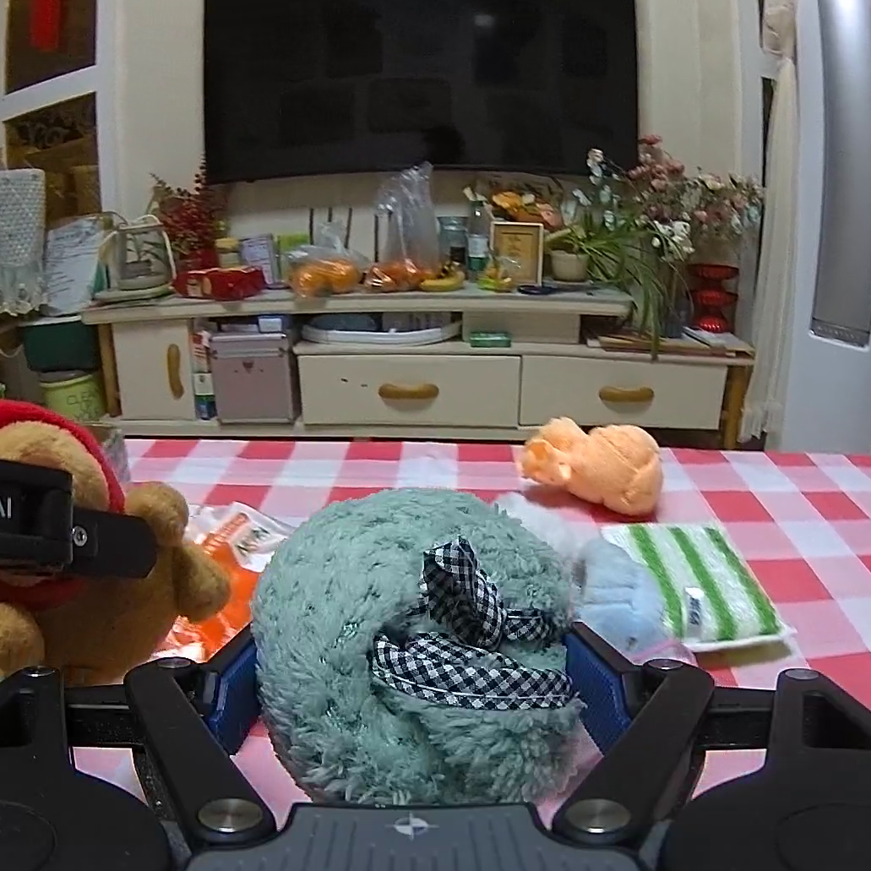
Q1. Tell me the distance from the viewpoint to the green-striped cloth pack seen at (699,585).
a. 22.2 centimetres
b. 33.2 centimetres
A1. b

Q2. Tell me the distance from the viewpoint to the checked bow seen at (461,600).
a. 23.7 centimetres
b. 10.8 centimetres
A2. b

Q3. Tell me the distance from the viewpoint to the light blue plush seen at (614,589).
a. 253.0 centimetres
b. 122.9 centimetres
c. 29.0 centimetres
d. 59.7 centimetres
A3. c

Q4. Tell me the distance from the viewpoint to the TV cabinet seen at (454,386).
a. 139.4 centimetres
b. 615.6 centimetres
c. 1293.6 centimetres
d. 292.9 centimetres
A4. a

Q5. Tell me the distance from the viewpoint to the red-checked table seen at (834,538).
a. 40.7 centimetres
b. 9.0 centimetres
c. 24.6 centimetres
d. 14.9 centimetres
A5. a

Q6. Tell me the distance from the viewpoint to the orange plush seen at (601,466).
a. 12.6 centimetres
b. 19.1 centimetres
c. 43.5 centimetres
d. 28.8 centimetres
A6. c

